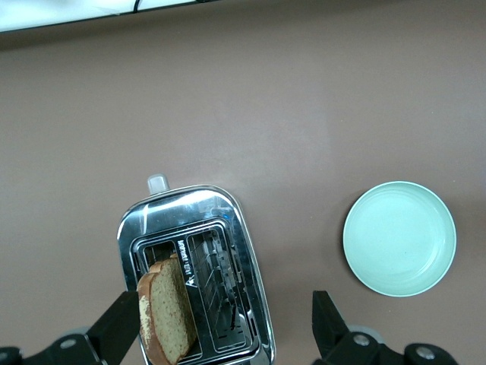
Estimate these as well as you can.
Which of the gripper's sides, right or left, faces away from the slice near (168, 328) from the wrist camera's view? right
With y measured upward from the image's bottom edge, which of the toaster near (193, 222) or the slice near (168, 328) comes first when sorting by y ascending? the slice
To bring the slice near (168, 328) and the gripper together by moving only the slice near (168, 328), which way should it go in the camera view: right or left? right
